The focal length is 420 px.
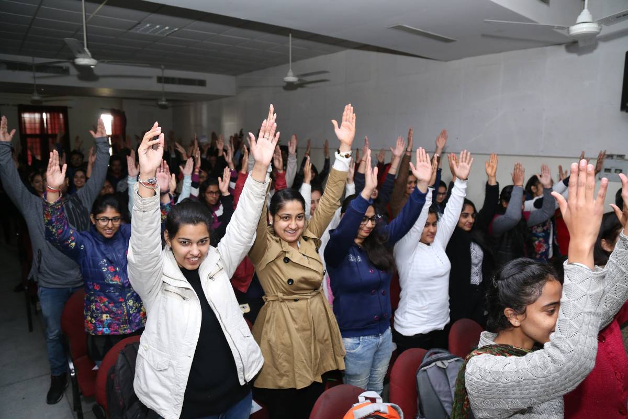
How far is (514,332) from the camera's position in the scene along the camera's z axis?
134cm

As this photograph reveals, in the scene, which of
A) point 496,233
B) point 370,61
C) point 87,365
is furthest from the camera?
point 370,61

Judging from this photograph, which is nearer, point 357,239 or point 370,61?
point 357,239

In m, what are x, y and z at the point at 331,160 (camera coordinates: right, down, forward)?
(0.35, -0.98, 8.27)

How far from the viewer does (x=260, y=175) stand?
5.66 ft

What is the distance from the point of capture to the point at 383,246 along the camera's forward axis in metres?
2.38

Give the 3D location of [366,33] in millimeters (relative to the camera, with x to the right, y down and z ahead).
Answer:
(580, -1937, 4625)

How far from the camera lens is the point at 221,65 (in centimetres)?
940

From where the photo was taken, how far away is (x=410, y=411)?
195 cm

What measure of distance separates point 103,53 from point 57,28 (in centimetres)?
186

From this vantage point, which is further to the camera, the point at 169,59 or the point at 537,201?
the point at 169,59

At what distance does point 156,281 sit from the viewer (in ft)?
5.22

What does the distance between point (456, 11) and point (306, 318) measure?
3.18 meters

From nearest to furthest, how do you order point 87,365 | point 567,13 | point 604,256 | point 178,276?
point 178,276
point 604,256
point 87,365
point 567,13

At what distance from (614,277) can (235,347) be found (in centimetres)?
138

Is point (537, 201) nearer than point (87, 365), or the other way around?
point (87, 365)

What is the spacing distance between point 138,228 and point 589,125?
5.00 meters

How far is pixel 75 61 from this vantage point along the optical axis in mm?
5277

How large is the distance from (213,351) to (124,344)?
67 centimetres

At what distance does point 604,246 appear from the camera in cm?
224

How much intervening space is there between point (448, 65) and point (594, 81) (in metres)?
1.97

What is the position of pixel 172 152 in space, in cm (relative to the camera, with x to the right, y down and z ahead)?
(-249, -101, 739)

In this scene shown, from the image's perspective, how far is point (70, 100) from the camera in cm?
1286
